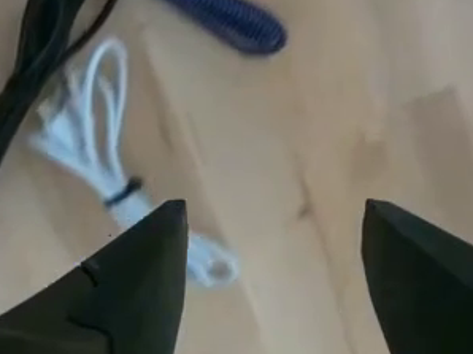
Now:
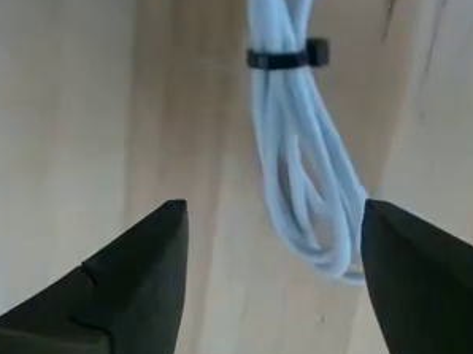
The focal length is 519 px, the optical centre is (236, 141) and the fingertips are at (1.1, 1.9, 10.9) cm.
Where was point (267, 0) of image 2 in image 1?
[94, 182]
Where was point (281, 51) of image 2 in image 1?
[115, 195]
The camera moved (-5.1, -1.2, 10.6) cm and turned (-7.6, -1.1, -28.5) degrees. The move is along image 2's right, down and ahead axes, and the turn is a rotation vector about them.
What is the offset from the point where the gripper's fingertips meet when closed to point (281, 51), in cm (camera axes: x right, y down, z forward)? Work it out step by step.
Match in image 1: (115, 195)
Lens distortion: small
With the camera's turn undone = (115, 195) rotated by (7.6, 1.1, 28.5) degrees = (130, 67)
Shift in x = 130 - 281 = -151 px
Pixels from centre = 130 - 236 = -106 px
Depth = (focal length * move right - pixels from centre * move ahead) / shift = (519 * (-5.1) - (-106) * 10.6) / (-151) = (-2646.9 - (-1123.6)) / (-151) = -1523.3 / (-151) = 10.1 cm
Right of the camera = (x - centre x) * depth / focal length = (281 - 236) * 10.1 / 519 = 0.9 cm
Down from the camera = (y - centre y) * depth / focal length = (51 - 141) * 10.1 / 519 = -1.8 cm
Offset = (right, down, depth) - fingertips = (0.9, -1.8, 10.1) - (1.1, 1.9, 10.9) = (-0.2, -3.7, -0.8) cm
Between the fingers? no
